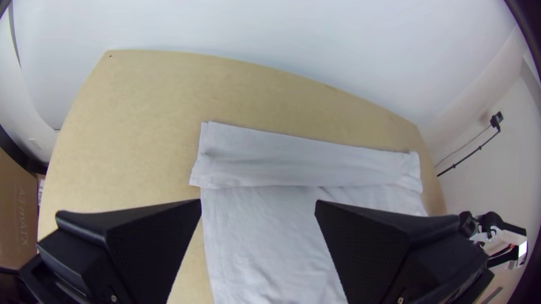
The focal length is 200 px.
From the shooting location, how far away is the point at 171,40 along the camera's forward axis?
0.350m

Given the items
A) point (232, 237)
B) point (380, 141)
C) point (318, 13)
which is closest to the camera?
point (232, 237)

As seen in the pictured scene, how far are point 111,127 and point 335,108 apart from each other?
1.595ft

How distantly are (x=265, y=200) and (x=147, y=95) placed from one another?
0.265 meters

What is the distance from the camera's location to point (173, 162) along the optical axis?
25.7 centimetres

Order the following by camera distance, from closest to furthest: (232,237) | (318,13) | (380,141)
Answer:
(232,237), (318,13), (380,141)

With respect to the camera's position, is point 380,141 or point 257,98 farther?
point 380,141

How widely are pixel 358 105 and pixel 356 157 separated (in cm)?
22.0

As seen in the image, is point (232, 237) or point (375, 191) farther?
point (375, 191)

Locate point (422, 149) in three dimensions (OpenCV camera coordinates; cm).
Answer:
(73.3, -2.0, 63.5)

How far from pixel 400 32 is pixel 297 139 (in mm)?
458

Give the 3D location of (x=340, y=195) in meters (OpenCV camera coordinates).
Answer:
(0.151, 0.077, 0.332)

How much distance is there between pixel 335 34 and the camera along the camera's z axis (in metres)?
0.386

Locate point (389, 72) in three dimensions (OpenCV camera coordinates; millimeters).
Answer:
(439, -272, 500)

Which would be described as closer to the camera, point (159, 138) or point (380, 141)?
point (159, 138)

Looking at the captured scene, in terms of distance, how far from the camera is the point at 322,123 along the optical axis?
0.413m

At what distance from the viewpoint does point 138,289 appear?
4.4 centimetres

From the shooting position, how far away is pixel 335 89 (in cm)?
51.9

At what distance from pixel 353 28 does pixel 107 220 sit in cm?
54.3

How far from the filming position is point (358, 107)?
0.522m

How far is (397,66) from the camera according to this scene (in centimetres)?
47.2

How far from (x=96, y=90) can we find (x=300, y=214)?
0.428m

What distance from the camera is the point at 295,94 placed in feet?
1.402
